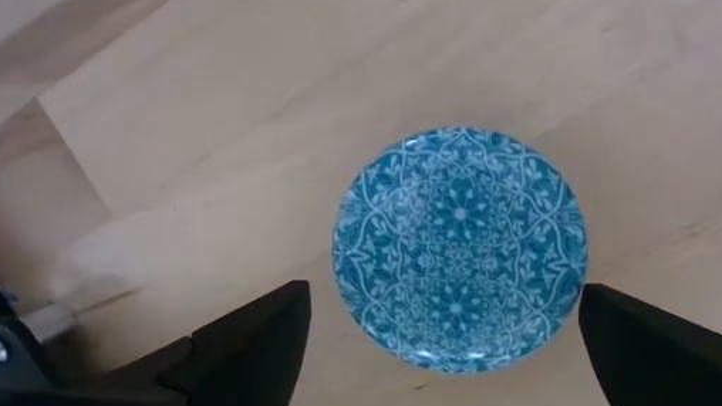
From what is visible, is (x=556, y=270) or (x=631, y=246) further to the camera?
(x=631, y=246)

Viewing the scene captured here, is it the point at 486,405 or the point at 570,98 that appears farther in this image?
the point at 486,405

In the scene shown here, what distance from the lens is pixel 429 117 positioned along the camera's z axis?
0.143m

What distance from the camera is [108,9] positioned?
156 millimetres

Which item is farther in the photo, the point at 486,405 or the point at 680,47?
the point at 486,405

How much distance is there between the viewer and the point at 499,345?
4.43 inches

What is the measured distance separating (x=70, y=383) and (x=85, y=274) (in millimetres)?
48

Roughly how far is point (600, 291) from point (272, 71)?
4.51 inches

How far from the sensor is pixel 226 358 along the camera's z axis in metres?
0.069

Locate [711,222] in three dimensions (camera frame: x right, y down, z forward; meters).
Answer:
(0.109, 0.006, 0.133)

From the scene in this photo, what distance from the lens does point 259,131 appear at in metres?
0.154

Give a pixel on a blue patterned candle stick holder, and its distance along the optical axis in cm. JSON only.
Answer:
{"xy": [461, 247], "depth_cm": 10.9}

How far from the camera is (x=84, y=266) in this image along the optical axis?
17.5 cm

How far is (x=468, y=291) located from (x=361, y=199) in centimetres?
3.5

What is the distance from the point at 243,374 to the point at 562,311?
0.253 ft

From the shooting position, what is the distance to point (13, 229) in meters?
0.177

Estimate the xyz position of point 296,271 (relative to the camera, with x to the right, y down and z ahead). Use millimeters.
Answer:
(-22, 24, 160)

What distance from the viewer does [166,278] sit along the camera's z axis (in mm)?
170
